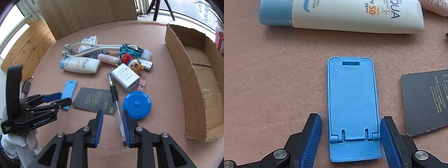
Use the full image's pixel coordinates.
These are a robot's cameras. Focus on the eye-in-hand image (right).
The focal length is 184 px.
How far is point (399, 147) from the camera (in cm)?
8.7
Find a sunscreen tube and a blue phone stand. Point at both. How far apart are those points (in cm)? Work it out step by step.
Sunscreen tube: pixel (343, 8), depth ≈ 13.7 cm
Blue phone stand: pixel (352, 109), depth ≈ 12.6 cm
Difference in the image plane ≈ 7.6 cm
Depth difference = 13.7 - 12.6 = 1.1 cm
Total distance = sqrt(difference in the image plane^2 + depth difference^2) = sqrt(7.6^2 + 1.1^2) = 7.7 cm
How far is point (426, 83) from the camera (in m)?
0.147
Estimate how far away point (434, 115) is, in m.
0.137
